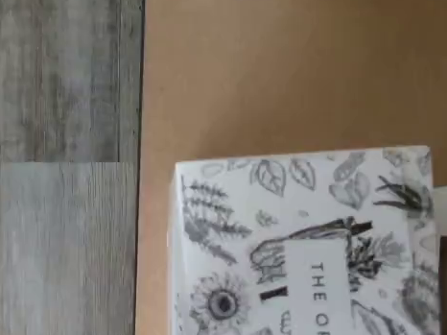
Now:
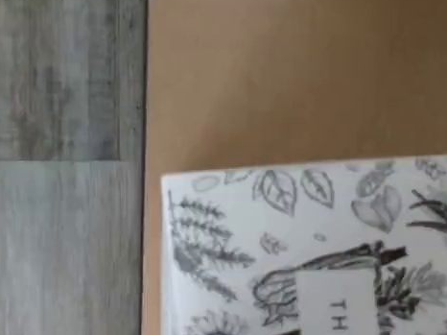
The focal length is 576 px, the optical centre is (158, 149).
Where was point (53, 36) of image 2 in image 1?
[57, 45]
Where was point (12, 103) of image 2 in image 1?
[19, 107]
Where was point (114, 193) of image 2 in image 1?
[114, 193]
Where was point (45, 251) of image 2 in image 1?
[48, 248]
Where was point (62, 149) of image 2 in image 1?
[65, 151]
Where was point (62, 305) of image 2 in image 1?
[64, 299]
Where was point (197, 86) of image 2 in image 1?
[189, 90]
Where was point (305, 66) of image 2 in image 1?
[292, 71]
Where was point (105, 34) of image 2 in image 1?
[106, 42]
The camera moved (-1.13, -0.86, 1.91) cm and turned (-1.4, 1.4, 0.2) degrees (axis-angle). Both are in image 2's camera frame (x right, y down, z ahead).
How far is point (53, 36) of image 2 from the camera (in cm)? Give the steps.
Match in image 1: (57, 45)
Lens distortion: small
Corrected for the turn = (57, 45) rotated by (1.4, -1.4, -0.2) degrees = (42, 30)
Disparity in x = 42 - 53 = -11 px
Pixels from centre = 42 - 158 = -116 px
Depth = (focal length * move right - pixels from centre * move ahead) / disparity = (576 * (-1.13) - (-116) * 1.91) / (-11) = (-650.88 - (-221.56)) / (-11) = -429.32 / (-11) = 39.0 cm
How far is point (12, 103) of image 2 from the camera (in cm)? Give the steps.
Match in image 1: (19, 107)
Lens distortion: small
Corrected for the turn = (19, 107) rotated by (1.4, -1.4, -0.2) degrees = (4, 93)
Disparity in y = 93 - 103 = -10 px
Pixels from centre = 93 - 149 = -56 px
Depth = (focal length * move down - pixels from centre * move ahead) / disparity = (576 * (-0.86) - (-56) * 1.91) / (-10) = (-495.36 - (-106.96)) / (-10) = -388.4 / (-10) = 38.8 cm
